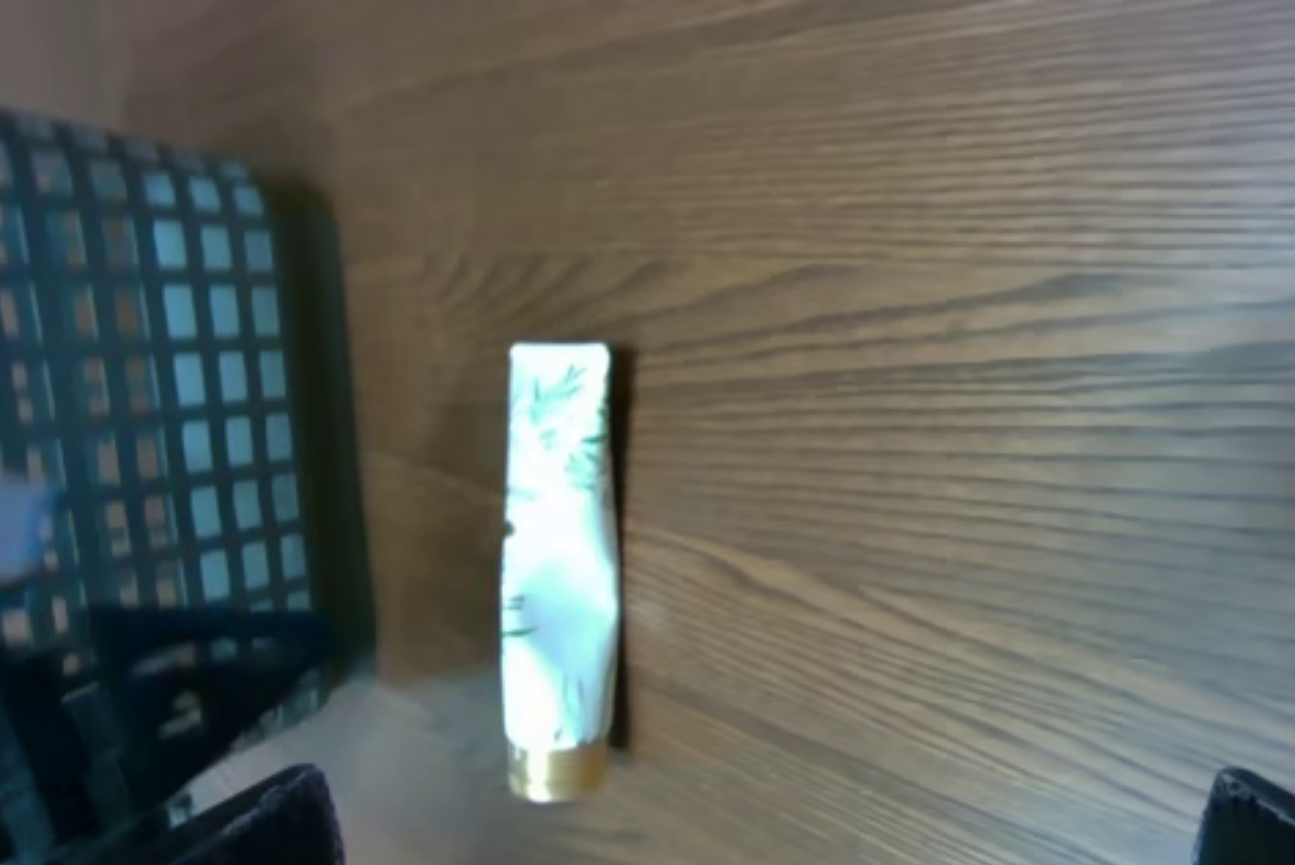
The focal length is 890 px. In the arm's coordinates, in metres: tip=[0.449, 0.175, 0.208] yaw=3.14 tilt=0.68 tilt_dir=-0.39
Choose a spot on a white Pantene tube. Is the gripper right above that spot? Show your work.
White Pantene tube: at (561, 534)
Where the gripper would land: (1198, 500)
Offset right in the image ~ -0.253 m
Offset up in the image ~ -0.042 m
Image right, in the arm's axes = (cos(yaw), sin(yaw)) = (cos(3.14), sin(3.14)) = (-1.000, 0.002)
Image up, in the arm's axes = (-sin(yaw), cos(yaw)) = (-0.002, -1.000)
Move = offset right * image right + offset up * image up = -0.253 * (-1.000, 0.002) + (-0.042) * (-0.002, -1.000) = (0.253, 0.041) m
New position = tip + move = (0.449, 0.175) + (0.253, 0.041) = (0.702, 0.216) m
Distance to move = sqrt(0.253**2 + 0.041**2) = 0.256 m
Lined up (within 0.02 m)? 0.256 >= 0.02, so no
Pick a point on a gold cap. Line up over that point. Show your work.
Gold cap: at (555, 773)
Where the gripper would land: (1198, 500)
Offset right in the image ~ -0.254 m
Offset up in the image ~ -0.154 m
Image right, in the arm's axes = (cos(yaw), sin(yaw)) = (cos(3.14), sin(3.14)) = (-1.000, 0.002)
Image up, in the arm's axes = (-sin(yaw), cos(yaw)) = (-0.002, -1.000)
Move = offset right * image right + offset up * image up = -0.254 * (-1.000, 0.002) + (-0.154) * (-0.002, -1.000) = (0.254, 0.153) m
New position = tip + move = (0.449, 0.175) + (0.254, 0.153) = (0.703, 0.328) m
Distance to move = sqrt(0.254**2 + 0.153**2) = 0.297 m
Lined up to begin with (within 0.02 m)? 0.297 >= 0.02, so no
